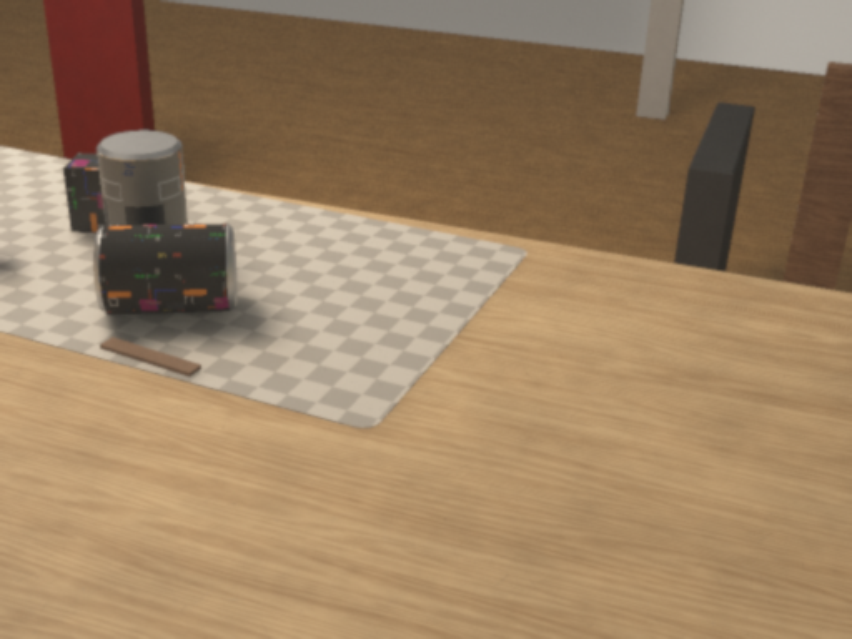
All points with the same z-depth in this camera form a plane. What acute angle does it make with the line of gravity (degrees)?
27°

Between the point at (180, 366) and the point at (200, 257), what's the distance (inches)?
3.9 inches

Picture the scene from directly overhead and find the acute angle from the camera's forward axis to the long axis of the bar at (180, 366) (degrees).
64°

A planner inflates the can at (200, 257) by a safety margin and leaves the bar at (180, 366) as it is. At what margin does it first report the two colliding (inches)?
1.1 inches

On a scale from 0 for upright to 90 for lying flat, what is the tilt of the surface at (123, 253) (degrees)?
46°

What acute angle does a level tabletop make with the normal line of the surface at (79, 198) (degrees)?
0°

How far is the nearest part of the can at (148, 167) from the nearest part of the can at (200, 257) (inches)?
1.6 inches

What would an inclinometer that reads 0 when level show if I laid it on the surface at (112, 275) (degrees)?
72°

